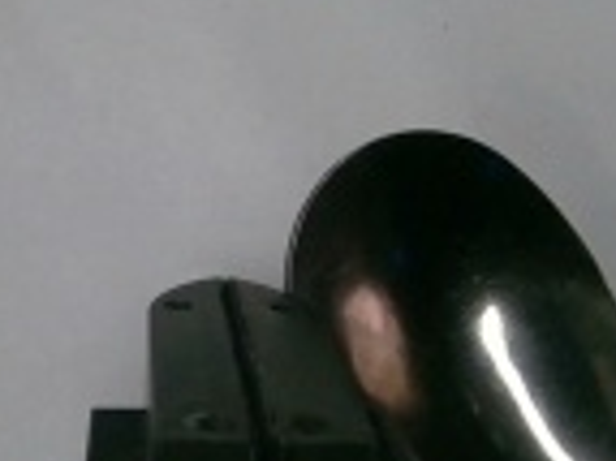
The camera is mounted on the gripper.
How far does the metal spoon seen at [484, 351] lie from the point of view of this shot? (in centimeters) I'd estimate 9.3 cm.
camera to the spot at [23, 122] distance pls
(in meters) Approximately 0.131 m.
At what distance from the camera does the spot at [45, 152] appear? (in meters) Depth: 0.129 m.
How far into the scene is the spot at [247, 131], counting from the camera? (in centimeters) Estimated at 12.9 cm.
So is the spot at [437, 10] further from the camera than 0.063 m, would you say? yep
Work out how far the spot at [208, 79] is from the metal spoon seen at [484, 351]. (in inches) I get 2.4 in.
